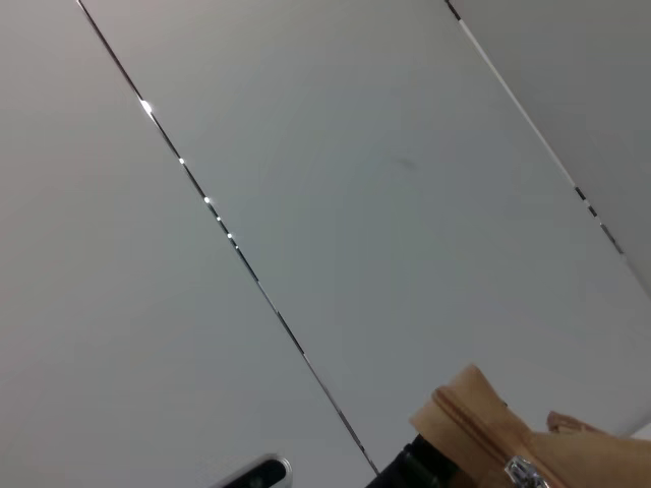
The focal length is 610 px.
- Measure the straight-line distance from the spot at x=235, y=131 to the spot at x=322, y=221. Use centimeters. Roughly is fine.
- approx. 16 cm
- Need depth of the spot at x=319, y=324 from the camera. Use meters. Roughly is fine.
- approx. 0.76 m
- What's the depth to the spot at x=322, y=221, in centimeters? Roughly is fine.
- approx. 78 cm
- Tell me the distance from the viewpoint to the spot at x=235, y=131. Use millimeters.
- approx. 783 mm
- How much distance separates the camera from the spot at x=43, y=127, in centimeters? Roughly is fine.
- approx. 75 cm
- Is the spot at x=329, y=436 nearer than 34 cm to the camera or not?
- no
